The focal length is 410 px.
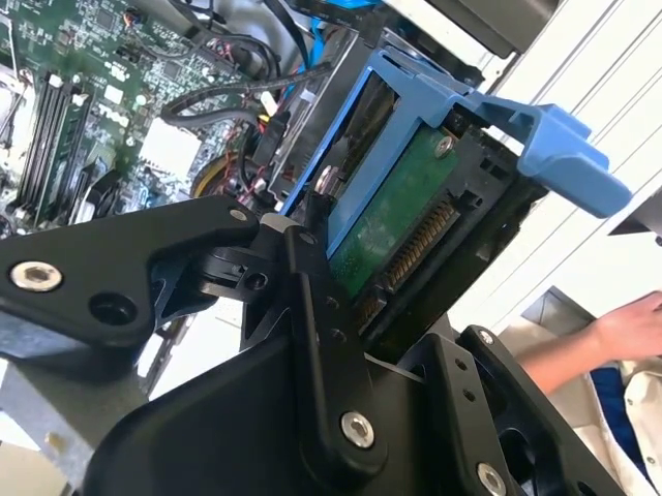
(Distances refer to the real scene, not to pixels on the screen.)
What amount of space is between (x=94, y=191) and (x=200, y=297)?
11.35 inches

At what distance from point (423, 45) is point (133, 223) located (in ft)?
0.602

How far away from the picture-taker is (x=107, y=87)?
35.2 cm

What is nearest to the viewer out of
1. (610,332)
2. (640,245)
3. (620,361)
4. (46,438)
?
(46,438)

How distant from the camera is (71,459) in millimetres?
59

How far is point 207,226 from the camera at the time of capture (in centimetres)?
9.8

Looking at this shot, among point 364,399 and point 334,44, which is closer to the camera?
point 364,399

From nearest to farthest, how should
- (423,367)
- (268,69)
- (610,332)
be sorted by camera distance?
(423,367), (268,69), (610,332)

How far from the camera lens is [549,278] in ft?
1.573

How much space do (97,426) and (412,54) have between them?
0.714 ft

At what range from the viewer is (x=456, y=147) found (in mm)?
98

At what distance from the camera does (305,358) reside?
76mm

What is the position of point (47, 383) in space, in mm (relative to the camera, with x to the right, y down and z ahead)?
(-43, 21, 62)

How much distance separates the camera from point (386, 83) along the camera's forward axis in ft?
0.510

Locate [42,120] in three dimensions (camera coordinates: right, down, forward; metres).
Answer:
(-0.251, -0.110, 0.355)

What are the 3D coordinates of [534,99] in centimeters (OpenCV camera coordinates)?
(18.7, -13.4, 37.1)

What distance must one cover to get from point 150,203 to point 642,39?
466mm

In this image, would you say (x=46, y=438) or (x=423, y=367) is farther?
(x=423, y=367)

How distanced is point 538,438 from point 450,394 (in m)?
0.028

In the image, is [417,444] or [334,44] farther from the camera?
[334,44]

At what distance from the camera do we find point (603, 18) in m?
0.337

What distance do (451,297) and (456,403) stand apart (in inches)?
1.04

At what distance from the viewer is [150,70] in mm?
345
